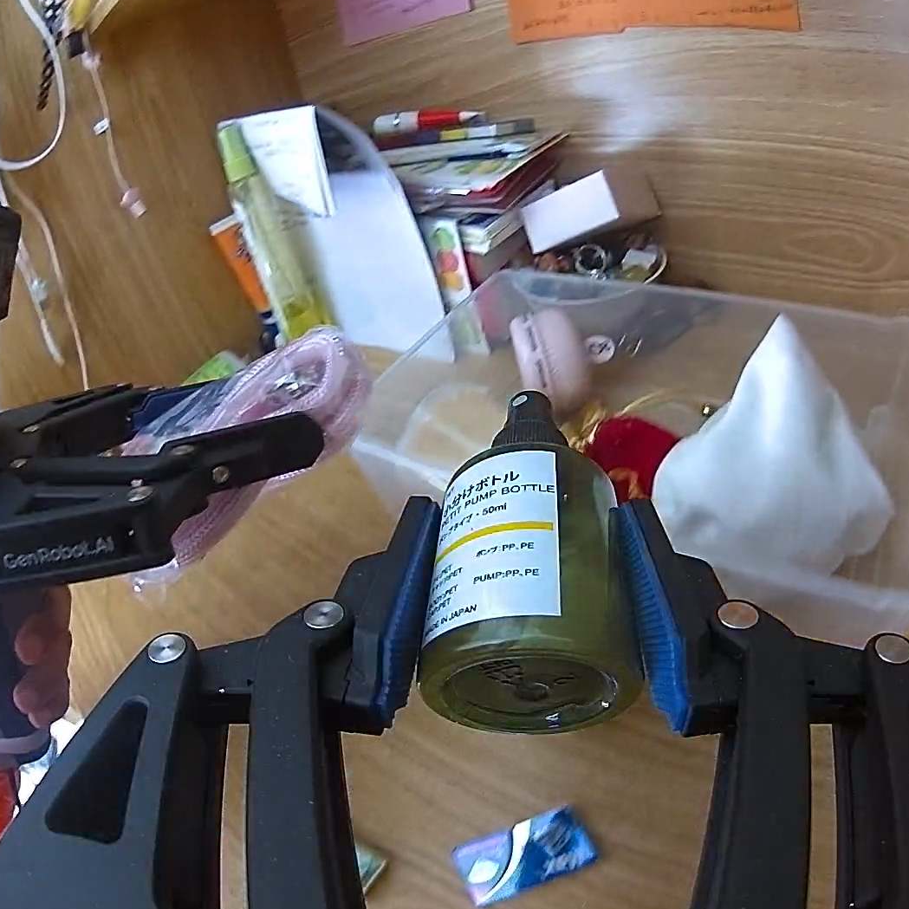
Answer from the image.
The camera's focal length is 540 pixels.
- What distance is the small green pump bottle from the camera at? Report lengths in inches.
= 2.9
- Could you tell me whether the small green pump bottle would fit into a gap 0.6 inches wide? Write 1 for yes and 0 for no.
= 0
